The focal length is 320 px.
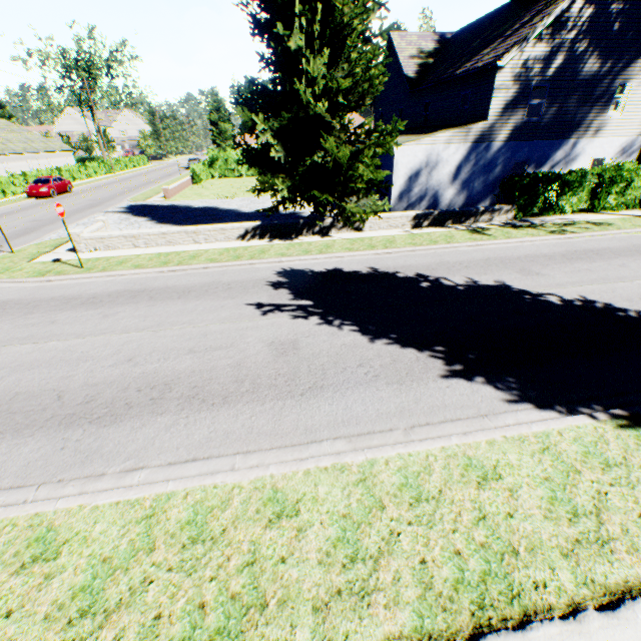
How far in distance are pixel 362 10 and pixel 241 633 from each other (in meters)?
15.5

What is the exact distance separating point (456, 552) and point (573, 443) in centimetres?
257

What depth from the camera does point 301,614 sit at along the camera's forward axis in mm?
3049

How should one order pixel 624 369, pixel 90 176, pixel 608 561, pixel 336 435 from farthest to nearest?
1. pixel 90 176
2. pixel 624 369
3. pixel 336 435
4. pixel 608 561

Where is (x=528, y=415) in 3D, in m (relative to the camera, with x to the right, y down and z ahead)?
(3.40, 1.55, 5.25)

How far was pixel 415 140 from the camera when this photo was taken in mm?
16953

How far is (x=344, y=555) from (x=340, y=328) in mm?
4924

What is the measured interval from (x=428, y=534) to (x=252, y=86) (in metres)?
14.9

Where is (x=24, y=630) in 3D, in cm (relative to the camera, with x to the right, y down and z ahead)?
(-278, 291, 301)

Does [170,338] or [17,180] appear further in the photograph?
[17,180]

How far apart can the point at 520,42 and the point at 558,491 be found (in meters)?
19.8

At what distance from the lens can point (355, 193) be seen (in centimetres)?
1531

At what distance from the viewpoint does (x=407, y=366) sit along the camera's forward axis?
644 cm

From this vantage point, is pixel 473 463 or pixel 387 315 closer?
pixel 473 463

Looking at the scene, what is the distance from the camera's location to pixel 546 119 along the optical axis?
17375 mm

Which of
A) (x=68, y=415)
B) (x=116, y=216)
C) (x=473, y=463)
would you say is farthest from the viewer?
(x=116, y=216)

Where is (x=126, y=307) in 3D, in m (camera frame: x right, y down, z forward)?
(-5.51, -0.36, 9.11)

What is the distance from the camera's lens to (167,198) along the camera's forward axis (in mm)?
26062

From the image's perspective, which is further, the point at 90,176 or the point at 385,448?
the point at 90,176

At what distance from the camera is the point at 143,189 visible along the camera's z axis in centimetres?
3253

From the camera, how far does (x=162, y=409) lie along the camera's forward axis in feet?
18.4

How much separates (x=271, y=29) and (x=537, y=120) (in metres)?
14.7

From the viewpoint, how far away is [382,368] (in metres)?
6.41
